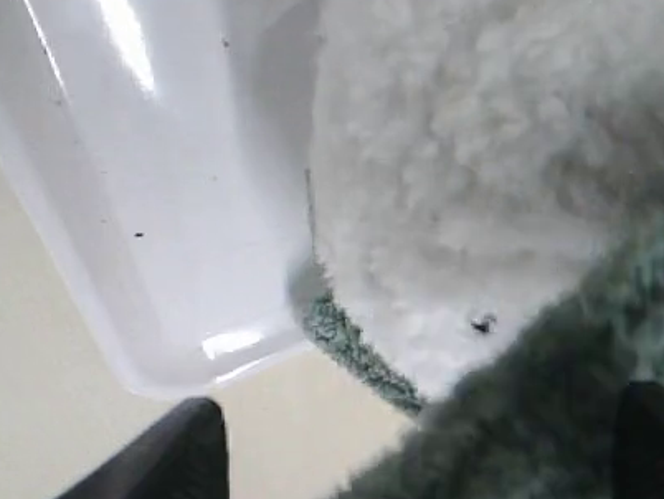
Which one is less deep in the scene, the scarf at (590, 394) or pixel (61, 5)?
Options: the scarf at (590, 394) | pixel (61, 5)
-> the scarf at (590, 394)
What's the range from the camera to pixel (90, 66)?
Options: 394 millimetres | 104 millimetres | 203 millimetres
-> 203 millimetres
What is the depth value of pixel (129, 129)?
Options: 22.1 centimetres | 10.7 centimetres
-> 22.1 centimetres
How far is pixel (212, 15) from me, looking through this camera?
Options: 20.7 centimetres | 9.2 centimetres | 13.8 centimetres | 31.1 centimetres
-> 20.7 centimetres
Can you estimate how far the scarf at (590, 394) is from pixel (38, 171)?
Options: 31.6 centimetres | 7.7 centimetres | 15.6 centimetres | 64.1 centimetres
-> 15.6 centimetres
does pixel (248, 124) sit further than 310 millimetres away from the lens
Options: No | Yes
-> No
